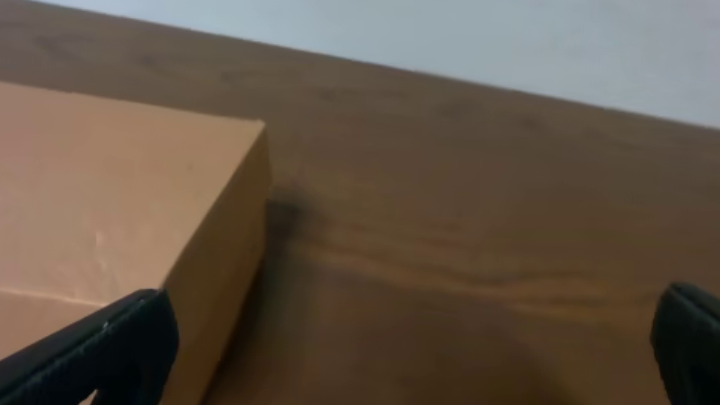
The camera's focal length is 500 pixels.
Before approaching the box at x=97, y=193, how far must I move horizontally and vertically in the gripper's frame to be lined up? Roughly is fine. left 13 cm; down 3 cm
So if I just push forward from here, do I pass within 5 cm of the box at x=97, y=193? no
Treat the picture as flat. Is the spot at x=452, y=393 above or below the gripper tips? below
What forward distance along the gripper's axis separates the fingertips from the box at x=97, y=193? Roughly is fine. 10 cm
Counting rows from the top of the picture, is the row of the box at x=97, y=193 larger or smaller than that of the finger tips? smaller
